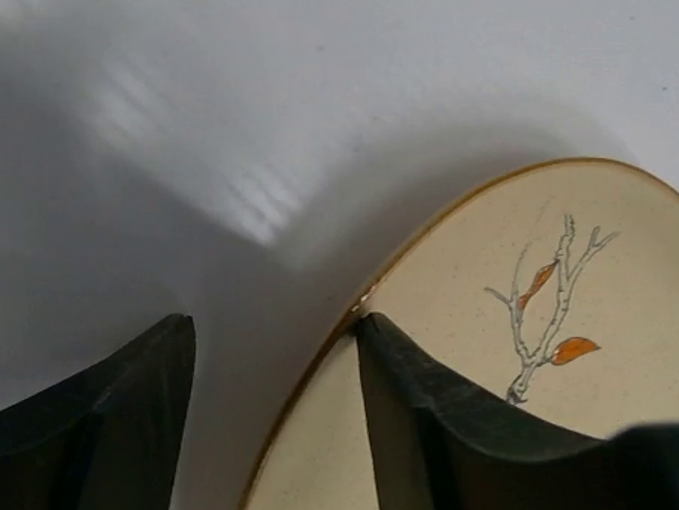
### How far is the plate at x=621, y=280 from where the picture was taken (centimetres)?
Roughly 19.3 centimetres.

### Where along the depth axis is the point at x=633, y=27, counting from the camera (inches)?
7.4 inches.

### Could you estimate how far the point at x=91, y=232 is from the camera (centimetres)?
About 12.8 centimetres from the camera.

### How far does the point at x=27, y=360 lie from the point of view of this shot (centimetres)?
Its depth is about 12.8 centimetres.

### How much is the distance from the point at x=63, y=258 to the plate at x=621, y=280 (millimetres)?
About 164 millimetres, straight-line.

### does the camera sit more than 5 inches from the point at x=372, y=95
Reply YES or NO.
YES

